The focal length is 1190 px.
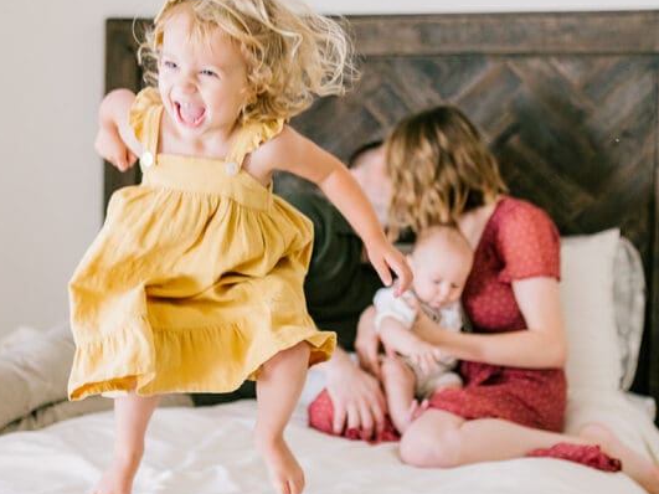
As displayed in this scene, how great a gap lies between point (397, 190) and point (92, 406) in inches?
31.1

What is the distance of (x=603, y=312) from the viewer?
8.75 feet

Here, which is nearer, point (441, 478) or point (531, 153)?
point (441, 478)

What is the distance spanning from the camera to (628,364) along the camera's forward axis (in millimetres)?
2767

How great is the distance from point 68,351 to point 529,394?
3.07ft

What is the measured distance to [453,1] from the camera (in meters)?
2.92

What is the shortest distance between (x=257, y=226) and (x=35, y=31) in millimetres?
2120

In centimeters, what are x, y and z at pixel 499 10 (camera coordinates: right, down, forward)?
(41, -57, 289)

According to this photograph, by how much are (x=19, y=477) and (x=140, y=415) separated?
0.76 metres

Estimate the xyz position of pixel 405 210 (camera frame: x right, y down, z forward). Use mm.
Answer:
(152, -75, 2435)

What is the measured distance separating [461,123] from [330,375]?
22.4 inches

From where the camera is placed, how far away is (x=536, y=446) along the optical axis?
2235 mm

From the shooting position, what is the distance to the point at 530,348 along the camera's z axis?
2325 millimetres

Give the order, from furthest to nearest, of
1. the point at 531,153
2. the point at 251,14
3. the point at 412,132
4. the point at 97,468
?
the point at 531,153 > the point at 412,132 > the point at 97,468 > the point at 251,14

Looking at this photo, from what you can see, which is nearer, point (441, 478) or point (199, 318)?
point (199, 318)

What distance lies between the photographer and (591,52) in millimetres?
2829

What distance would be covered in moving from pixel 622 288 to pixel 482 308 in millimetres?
475

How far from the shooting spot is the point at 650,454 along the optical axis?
97.8 inches

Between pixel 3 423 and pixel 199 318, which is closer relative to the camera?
pixel 199 318

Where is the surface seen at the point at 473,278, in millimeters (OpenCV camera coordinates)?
(294, 64, 2485)

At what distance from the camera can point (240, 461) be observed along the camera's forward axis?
83.9 inches

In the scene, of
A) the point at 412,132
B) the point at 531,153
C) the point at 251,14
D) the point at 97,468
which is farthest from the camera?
the point at 531,153

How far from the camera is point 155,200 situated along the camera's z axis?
132cm
